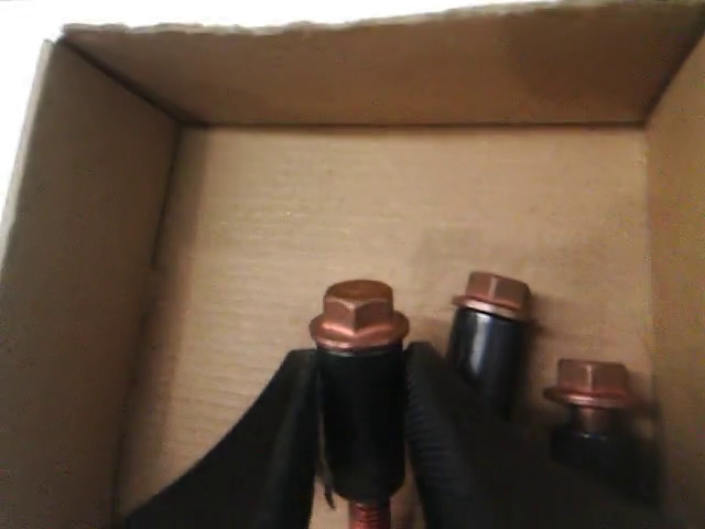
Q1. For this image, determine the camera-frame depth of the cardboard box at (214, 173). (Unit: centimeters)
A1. Close to 17.1 cm.

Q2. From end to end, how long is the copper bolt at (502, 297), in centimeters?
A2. It comes to about 1.5 cm.

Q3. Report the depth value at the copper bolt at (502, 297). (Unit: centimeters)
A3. Approximately 13.0 cm.

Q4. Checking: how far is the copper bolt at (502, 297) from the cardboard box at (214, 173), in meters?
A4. Close to 0.097 m.

